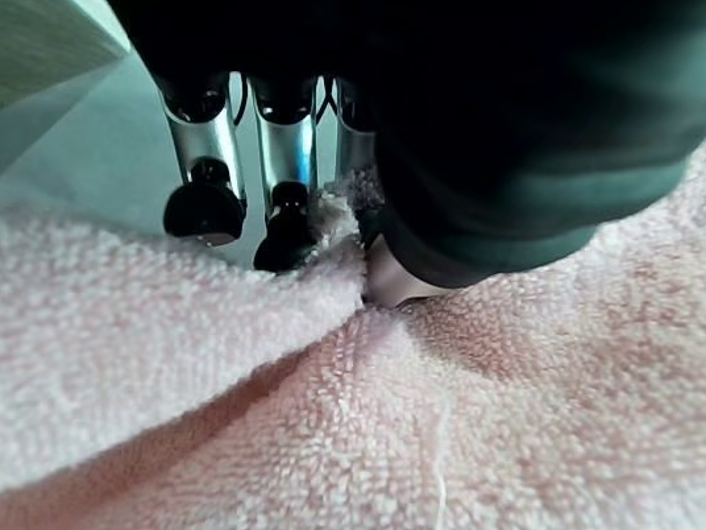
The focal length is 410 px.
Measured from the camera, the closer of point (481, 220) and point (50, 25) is point (481, 220).
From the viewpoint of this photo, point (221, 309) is 9.2 cm away.
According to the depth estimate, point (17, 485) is 7.9 cm from the camera.
